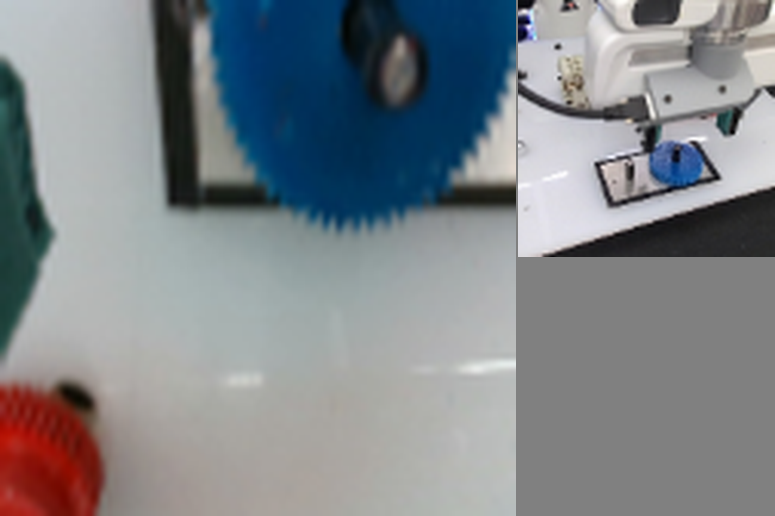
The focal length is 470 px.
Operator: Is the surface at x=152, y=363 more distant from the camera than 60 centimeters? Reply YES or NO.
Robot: NO
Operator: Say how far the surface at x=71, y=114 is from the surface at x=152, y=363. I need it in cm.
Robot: 20.9
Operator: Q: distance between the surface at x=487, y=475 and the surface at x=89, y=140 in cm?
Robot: 47.0
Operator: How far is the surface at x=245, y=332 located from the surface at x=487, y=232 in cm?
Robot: 20.5
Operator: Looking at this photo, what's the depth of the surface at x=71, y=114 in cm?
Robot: 32.5
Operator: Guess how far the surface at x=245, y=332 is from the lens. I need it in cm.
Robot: 36.8
